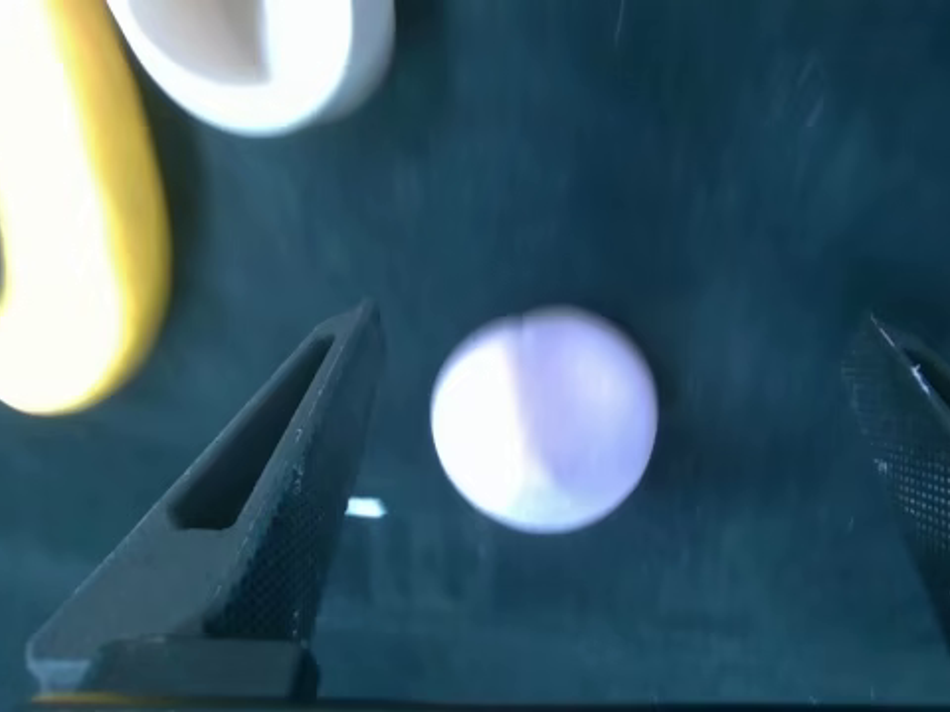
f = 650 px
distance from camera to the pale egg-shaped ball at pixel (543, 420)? About 6.9 in.
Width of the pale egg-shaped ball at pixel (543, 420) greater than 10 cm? No.
